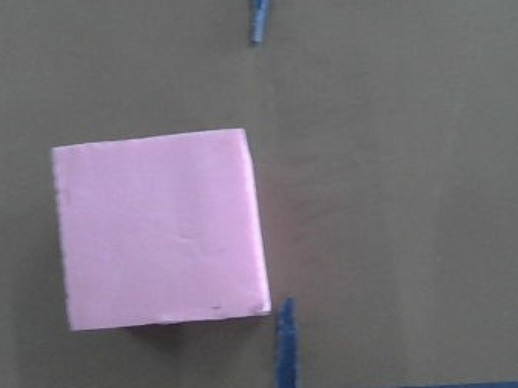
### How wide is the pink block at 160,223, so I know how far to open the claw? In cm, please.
Close to 6.3 centimeters.

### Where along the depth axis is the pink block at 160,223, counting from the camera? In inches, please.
About 8.9 inches from the camera.

